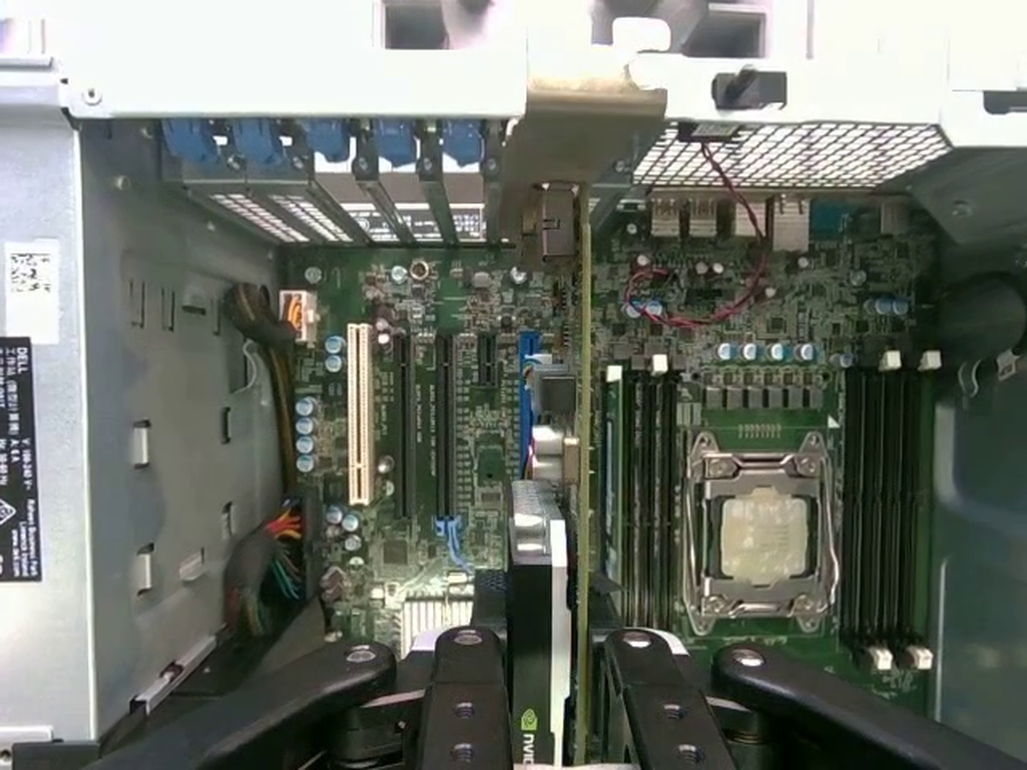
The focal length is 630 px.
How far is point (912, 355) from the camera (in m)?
0.303
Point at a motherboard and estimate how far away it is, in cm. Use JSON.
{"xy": [761, 512], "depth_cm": 31.2}
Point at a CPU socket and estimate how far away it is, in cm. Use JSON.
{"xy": [761, 557], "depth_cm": 31.3}
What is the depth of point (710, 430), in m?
0.316
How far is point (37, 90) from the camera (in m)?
0.157
